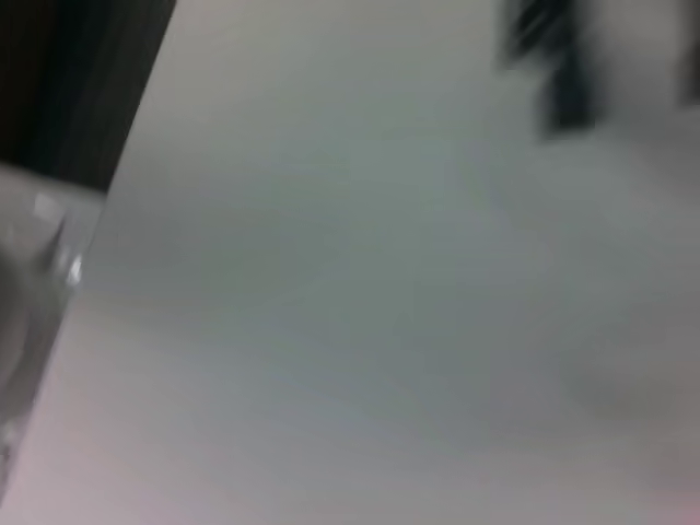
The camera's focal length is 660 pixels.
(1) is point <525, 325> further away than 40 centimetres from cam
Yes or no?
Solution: No.
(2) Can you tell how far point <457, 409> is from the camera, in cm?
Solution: It's 29.0 centimetres away.
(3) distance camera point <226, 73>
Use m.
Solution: That's 0.318 metres.
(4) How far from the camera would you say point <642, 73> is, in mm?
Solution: 320 millimetres or so.
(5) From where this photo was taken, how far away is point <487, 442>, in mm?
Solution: Roughly 288 millimetres.
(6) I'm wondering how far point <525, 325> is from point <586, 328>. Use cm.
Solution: They're about 2.7 centimetres apart.
